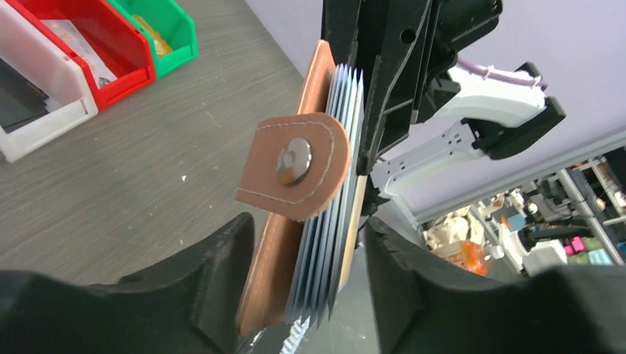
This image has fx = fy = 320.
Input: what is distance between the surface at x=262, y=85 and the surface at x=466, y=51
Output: approximately 0.48 m
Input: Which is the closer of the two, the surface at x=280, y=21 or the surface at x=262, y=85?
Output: the surface at x=262, y=85
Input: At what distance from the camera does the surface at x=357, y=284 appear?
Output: approximately 0.68 m
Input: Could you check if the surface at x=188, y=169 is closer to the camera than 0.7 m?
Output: yes
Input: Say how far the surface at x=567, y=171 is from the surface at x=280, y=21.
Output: approximately 0.88 m
